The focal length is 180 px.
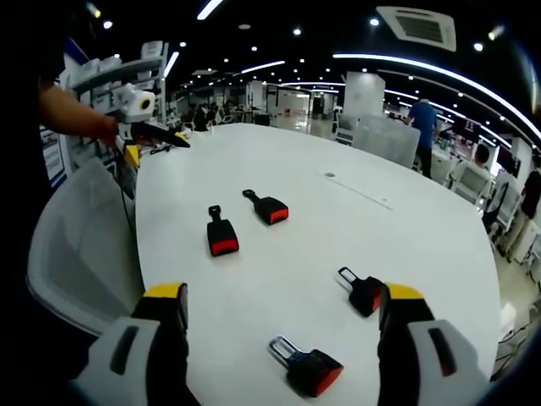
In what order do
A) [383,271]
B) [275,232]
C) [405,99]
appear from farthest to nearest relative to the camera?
[405,99], [275,232], [383,271]

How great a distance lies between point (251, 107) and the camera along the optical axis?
18.356 ft

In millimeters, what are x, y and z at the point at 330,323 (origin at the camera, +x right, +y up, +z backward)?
(71, -152, -190)

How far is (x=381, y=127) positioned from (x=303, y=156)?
654mm

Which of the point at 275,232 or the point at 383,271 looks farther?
the point at 275,232

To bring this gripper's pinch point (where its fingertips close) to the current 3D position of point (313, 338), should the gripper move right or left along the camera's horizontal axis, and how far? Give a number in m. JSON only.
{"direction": "right", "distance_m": 0.041}

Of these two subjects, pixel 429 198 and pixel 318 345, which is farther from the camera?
pixel 429 198

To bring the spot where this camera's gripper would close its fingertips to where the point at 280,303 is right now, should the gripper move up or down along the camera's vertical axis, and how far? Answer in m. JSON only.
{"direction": "down", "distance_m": 0.069}

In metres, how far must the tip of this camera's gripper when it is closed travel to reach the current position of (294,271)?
0.147

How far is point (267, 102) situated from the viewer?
5777 millimetres

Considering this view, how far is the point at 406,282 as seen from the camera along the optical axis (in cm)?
23.3

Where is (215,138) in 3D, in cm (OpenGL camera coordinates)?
(-41.1, 46.8, -110.0)

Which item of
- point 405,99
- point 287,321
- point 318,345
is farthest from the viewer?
point 405,99

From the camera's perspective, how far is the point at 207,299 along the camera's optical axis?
0.212 metres

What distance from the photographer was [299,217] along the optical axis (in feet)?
1.268

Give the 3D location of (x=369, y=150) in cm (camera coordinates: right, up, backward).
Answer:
(60.8, 37.2, -101.0)

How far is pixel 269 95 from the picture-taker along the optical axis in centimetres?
568.3

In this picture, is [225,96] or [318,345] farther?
[225,96]

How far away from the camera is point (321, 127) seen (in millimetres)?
5136

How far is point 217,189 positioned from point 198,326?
37.4 cm

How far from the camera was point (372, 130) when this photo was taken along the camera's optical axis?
98.4 cm

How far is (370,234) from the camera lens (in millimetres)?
342

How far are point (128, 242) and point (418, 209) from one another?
81.7 centimetres

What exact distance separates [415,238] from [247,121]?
6198mm

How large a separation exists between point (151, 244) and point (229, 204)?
0.206 meters

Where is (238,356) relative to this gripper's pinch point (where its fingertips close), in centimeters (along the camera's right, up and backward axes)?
(-4.8, -11.1, -2.4)

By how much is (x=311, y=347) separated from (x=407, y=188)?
2.239ft
